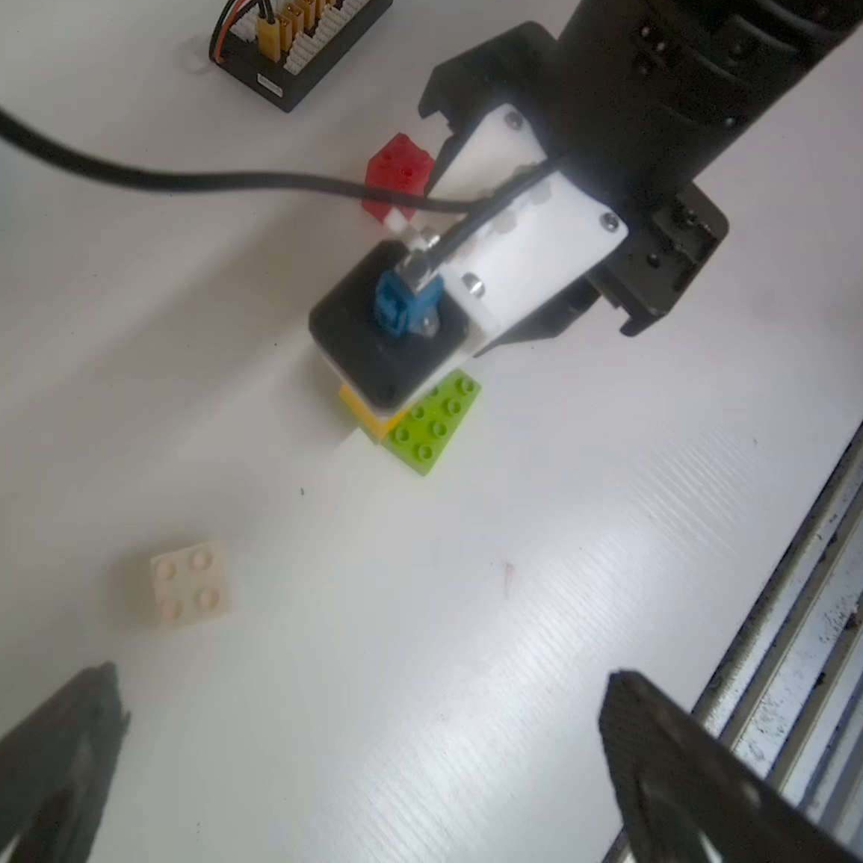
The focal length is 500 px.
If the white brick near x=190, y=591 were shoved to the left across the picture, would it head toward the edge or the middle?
the edge
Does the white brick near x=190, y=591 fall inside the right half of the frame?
no
